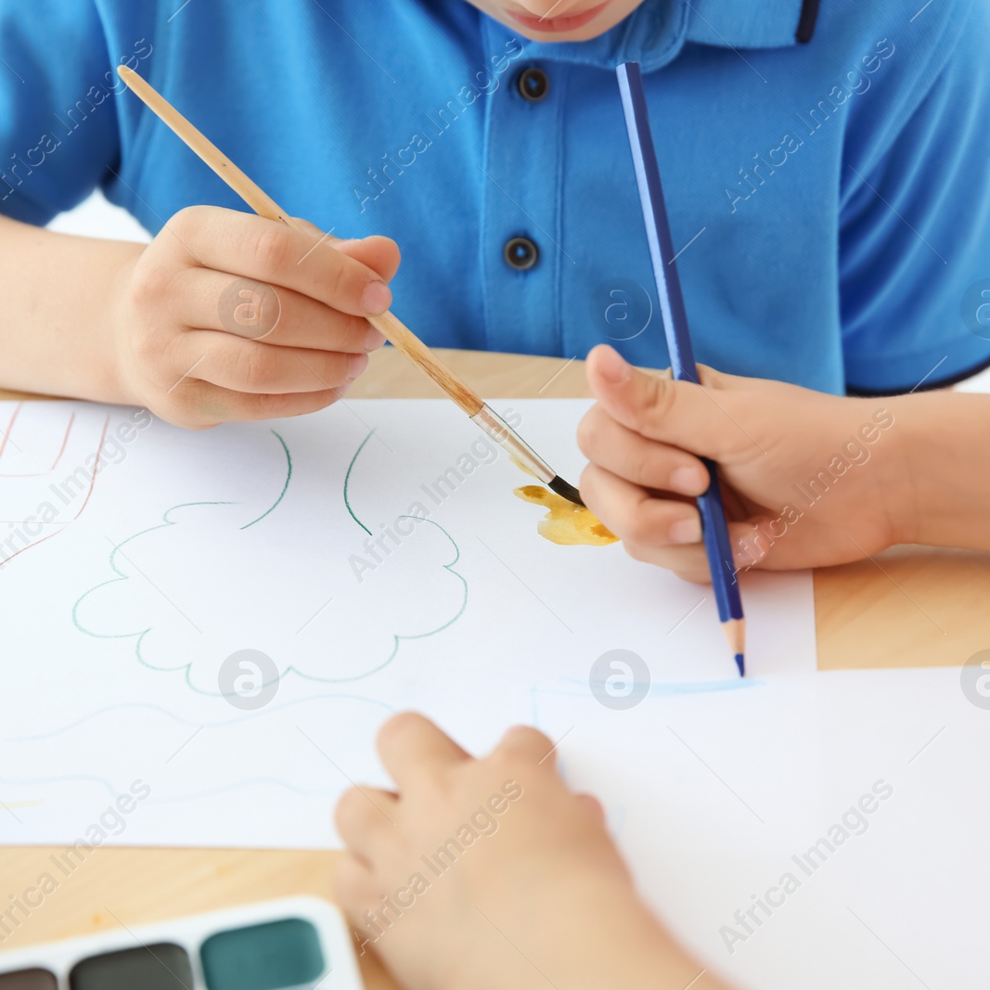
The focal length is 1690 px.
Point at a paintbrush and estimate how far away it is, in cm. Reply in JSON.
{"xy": [383, 319], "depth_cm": 44.5}
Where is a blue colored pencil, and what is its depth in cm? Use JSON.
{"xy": [679, 348], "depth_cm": 43.5}
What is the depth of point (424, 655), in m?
0.409
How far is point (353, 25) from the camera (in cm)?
55.8
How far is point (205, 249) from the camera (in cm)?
44.6
